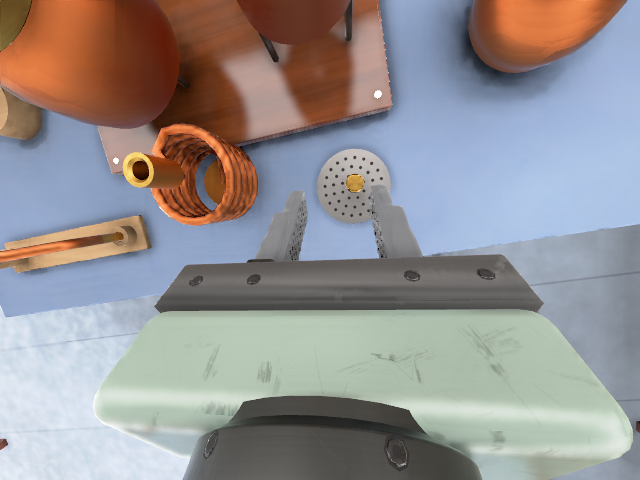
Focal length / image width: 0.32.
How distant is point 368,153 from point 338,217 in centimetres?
8.7

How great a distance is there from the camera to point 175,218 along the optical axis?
0.221m

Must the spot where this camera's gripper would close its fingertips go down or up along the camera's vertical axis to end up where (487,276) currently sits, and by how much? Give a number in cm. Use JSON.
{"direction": "down", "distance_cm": 3.8}

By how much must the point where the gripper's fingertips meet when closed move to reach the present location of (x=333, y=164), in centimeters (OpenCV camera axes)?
(0.5, -6.8, 12.8)

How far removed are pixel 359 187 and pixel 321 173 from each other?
87 mm

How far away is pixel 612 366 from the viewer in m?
1.009

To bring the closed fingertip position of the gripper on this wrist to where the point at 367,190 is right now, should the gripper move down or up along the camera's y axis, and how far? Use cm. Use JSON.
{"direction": "up", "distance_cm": 3.5}

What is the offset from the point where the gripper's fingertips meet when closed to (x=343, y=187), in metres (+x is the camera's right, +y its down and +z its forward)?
(0.018, -0.040, 0.132)

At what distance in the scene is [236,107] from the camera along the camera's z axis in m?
0.280

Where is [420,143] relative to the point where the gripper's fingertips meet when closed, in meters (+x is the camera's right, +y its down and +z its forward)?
(0.109, -0.089, 0.115)

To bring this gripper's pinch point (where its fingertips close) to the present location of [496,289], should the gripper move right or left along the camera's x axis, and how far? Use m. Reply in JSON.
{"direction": "right", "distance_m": 0.036}

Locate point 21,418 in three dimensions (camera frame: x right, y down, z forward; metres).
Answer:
(-1.967, 1.176, 1.506)

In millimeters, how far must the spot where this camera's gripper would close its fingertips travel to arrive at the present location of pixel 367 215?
143

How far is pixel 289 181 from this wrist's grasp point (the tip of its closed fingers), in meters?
0.159

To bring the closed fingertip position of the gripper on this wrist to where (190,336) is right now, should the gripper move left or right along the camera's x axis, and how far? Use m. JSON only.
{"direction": "left", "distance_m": 0.047}

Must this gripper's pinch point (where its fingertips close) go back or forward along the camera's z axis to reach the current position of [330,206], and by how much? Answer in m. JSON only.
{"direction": "forward", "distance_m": 0.138}

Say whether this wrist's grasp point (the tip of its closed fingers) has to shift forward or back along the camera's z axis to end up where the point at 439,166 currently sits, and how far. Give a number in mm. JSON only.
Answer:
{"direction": "forward", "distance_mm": 117}

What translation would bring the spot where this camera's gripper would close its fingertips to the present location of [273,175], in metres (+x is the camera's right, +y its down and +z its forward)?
(-0.074, -0.058, 0.143)

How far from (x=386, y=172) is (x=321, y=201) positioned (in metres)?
0.089

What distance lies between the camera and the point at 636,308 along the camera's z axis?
3.141 ft
